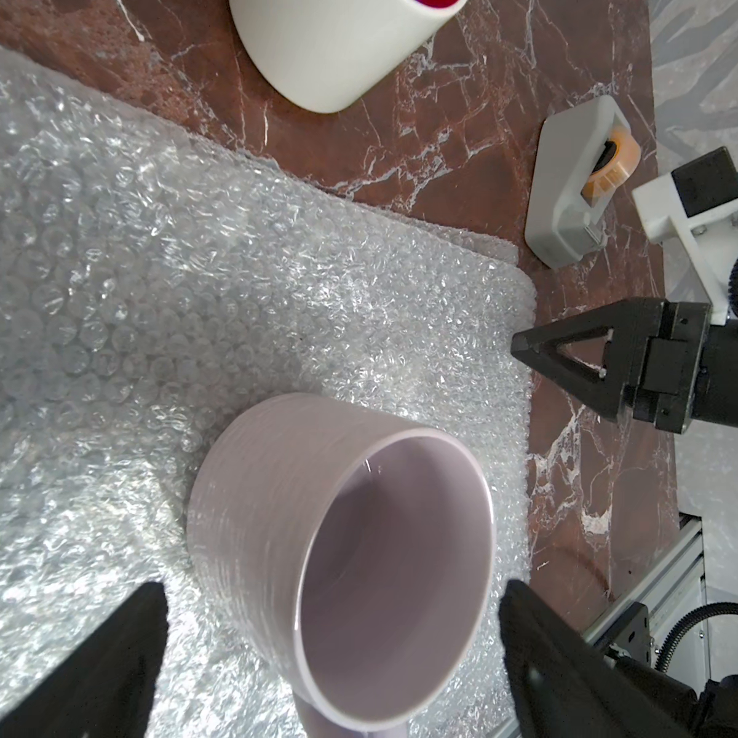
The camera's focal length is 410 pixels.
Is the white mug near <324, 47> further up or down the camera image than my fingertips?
up
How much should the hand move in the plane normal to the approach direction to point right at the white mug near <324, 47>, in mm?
3 mm to the left, then 122 mm up
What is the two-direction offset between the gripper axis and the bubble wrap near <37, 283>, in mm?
109 mm to the left, then 45 mm up
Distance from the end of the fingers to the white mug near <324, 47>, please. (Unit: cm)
19.6 cm
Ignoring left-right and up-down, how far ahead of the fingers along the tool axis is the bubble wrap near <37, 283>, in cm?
8.8 cm
